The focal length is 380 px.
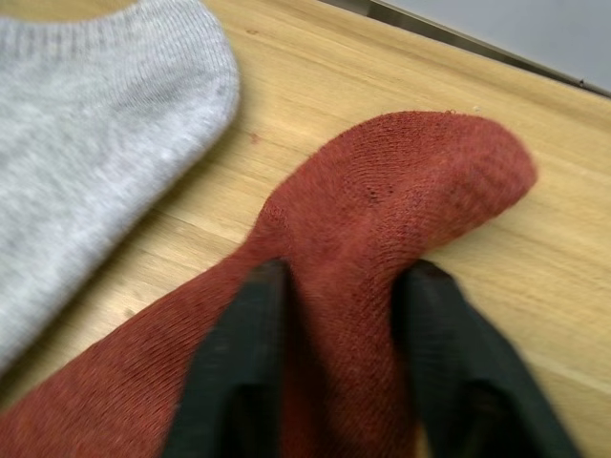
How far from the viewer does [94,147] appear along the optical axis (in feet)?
0.411

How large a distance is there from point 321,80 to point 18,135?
11.5 centimetres

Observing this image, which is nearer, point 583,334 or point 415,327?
point 415,327

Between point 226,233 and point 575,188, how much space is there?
13.2 cm

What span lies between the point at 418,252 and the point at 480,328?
0.83 inches

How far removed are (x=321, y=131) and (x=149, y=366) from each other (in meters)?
0.102

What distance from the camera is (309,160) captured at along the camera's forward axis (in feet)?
0.366

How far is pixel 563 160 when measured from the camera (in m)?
0.147

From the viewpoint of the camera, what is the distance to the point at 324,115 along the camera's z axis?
15.0 centimetres

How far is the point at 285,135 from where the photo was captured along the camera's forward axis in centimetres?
14.4

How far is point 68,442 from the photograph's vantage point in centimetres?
8.2

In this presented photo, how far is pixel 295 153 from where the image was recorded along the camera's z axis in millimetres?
142

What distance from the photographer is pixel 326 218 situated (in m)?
0.097

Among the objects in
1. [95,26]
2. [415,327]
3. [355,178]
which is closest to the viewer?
[415,327]

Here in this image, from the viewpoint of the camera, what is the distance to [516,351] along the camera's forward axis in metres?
0.065

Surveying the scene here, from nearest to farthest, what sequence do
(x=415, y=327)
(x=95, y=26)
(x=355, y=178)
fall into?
(x=415, y=327) → (x=355, y=178) → (x=95, y=26)

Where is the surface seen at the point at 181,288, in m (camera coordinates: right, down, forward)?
(-0.034, 0.017, 0.100)

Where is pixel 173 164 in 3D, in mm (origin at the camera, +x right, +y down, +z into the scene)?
(-46, -21, 128)

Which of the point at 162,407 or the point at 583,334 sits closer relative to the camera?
the point at 162,407

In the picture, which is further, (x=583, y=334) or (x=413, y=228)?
(x=583, y=334)

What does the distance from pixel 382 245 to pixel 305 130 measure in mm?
79

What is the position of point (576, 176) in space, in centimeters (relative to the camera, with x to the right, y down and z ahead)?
(10.5, -1.9, 14.3)

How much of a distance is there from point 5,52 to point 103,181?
0.086 metres
